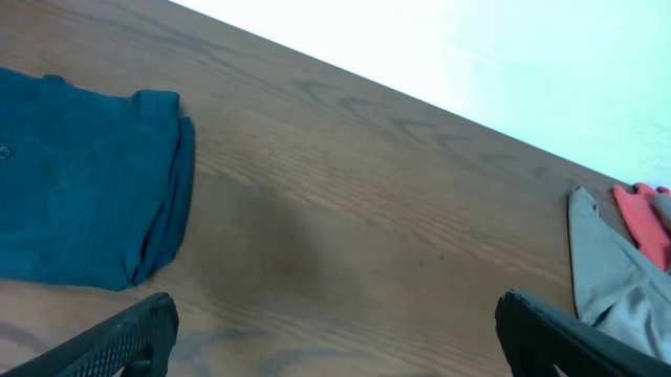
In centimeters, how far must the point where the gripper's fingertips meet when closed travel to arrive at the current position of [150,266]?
32.7

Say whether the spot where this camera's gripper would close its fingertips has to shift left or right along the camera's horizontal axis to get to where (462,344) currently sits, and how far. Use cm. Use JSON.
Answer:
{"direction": "right", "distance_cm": 16.5}

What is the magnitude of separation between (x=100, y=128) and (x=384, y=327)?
1.398ft

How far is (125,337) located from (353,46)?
26.22 inches

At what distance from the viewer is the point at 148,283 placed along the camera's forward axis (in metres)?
0.364

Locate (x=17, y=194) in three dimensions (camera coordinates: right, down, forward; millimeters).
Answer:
(-326, 5, 342)

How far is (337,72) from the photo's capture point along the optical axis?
687 millimetres

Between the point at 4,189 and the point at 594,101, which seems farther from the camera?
the point at 594,101

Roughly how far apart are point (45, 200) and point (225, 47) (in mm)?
400

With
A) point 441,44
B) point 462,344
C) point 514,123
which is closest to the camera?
point 462,344

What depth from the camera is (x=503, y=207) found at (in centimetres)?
62.4

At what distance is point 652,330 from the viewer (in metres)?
0.539

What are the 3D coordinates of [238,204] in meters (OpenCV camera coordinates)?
(-0.132, 0.021, 0.452)

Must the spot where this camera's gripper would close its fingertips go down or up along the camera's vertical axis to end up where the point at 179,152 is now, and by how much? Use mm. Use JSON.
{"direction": "up", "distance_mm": 82}

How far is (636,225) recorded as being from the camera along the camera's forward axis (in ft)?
2.311

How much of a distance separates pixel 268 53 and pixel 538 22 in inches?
18.92

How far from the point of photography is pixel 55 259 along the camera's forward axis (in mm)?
318

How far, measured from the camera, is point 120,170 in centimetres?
38.0

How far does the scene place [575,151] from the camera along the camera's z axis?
0.769 m

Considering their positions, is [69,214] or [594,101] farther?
[594,101]

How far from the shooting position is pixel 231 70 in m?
0.590

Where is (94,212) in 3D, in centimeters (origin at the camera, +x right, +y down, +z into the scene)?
(-24.9, 2.3, 34.5)

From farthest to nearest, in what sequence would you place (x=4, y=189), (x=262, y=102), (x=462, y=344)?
(x=262, y=102)
(x=462, y=344)
(x=4, y=189)

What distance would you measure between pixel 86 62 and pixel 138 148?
22.0cm

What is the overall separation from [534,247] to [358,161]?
0.345 meters

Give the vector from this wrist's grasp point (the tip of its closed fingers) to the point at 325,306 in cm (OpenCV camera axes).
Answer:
(-1.4, 10.9, 31.9)
